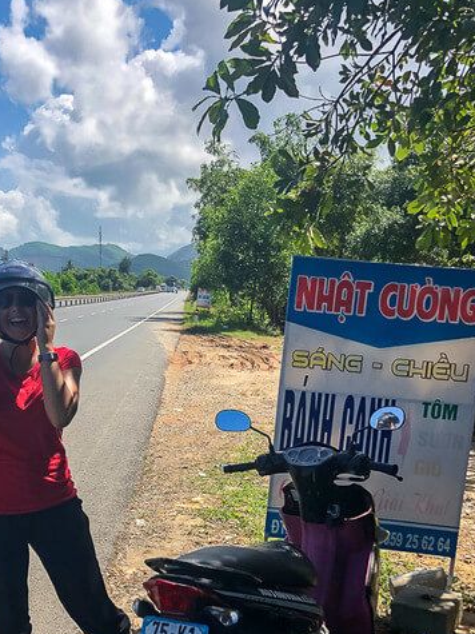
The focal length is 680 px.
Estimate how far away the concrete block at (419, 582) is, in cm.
410.5
